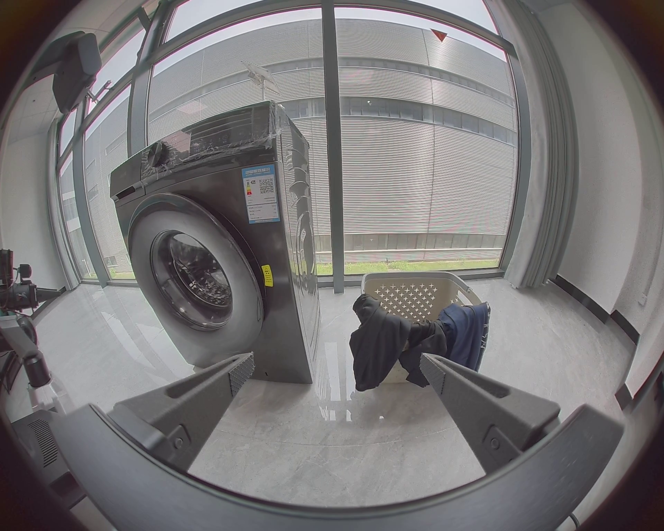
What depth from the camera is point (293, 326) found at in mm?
461

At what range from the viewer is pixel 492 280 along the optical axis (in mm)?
1179

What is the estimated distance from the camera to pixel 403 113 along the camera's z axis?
0.835 m

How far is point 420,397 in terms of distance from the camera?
520mm

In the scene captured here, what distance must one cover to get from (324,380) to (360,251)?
84.3 cm

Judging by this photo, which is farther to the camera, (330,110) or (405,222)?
(405,222)

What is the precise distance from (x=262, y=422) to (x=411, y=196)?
1.371m

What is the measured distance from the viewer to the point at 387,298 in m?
0.697

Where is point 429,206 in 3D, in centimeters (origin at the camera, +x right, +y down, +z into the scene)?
(65.1, -40.1, 109.1)

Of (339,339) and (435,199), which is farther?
(435,199)

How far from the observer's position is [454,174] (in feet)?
3.246

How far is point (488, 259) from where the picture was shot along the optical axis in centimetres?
126.2

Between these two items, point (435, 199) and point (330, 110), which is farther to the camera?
point (435, 199)

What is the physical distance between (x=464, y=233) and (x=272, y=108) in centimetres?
143.8

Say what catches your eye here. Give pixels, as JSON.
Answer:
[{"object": "window", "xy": [415, 139]}]

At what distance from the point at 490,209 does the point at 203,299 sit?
1.844m

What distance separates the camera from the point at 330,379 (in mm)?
629

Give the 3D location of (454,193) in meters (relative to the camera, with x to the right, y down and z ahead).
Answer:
(0.845, -0.502, 1.045)
